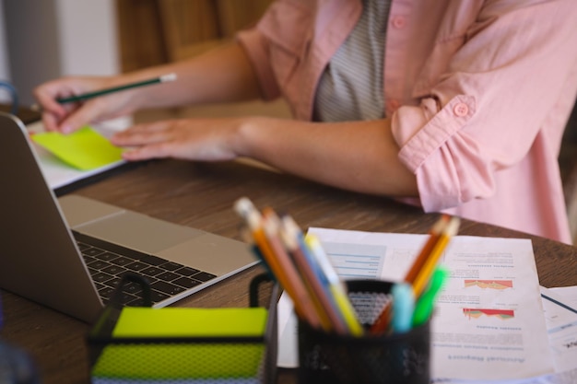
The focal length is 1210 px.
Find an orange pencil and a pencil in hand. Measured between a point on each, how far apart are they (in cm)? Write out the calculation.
Orange pencil: pixel (272, 257), depth ≈ 69.6 cm
Pencil in hand: pixel (110, 90), depth ≈ 142.4 cm
Offset in the image plane ≈ 25.5 cm
Depth offset = 142.4 - 69.6 = 72.8 cm
Distance = sqrt(offset in the image plane^2 + depth offset^2) = sqrt(25.5^2 + 72.8^2) = 77.1 cm
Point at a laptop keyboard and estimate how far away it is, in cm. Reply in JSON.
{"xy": [135, 262], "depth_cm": 101.9}
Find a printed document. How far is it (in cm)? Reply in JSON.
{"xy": [465, 304], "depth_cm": 93.4}
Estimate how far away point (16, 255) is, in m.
0.943
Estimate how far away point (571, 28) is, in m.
1.129
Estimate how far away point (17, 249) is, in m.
0.934
